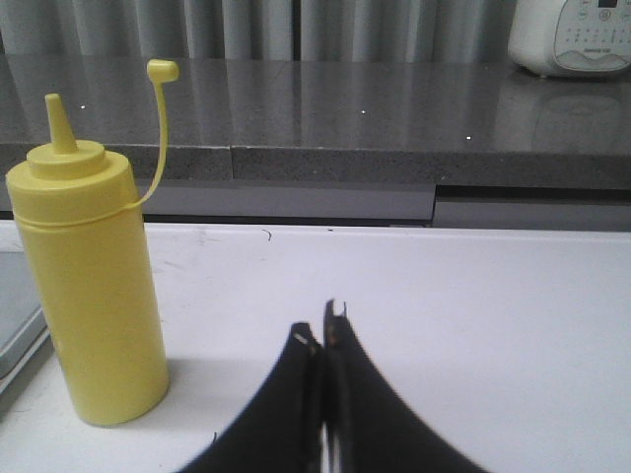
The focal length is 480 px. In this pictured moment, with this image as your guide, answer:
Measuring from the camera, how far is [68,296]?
262mm

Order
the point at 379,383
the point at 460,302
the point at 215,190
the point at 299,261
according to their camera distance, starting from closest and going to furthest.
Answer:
1. the point at 379,383
2. the point at 460,302
3. the point at 299,261
4. the point at 215,190

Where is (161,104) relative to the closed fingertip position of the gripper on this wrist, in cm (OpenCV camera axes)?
(-8.5, -9.7, 14.9)

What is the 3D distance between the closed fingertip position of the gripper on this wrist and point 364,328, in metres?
0.291

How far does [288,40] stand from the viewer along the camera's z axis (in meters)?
1.063

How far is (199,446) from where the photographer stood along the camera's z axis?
29.8cm

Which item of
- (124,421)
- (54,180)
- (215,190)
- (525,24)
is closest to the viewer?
(54,180)

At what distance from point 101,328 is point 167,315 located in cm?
13.8

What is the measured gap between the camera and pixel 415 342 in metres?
0.385

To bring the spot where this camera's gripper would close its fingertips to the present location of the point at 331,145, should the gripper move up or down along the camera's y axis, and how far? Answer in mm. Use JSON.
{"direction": "up", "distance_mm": 117}

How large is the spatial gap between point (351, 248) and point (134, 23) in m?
0.840

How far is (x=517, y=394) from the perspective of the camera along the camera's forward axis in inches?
13.27

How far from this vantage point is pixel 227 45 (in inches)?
42.48

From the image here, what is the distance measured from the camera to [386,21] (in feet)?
3.460

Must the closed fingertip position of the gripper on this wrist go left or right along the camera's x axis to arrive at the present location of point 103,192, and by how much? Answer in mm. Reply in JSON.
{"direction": "left", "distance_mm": 110}

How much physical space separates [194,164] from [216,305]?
17.5 centimetres

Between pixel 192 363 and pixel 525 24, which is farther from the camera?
pixel 525 24

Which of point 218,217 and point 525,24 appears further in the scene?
point 525,24

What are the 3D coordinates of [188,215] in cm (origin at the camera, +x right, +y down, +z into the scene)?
(-14.5, -1.1, 57.1)

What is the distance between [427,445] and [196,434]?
0.275m

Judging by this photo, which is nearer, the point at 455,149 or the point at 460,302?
the point at 460,302

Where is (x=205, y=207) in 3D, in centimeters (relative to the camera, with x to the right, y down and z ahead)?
(-12.4, -2.0, 56.3)

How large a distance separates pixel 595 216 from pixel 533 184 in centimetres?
9.5

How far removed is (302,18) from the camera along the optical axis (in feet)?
3.426

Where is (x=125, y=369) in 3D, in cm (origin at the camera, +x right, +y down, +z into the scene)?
(-11.2, 8.7, 29.4)

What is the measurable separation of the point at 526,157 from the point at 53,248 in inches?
17.40

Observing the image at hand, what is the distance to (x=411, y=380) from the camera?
348mm
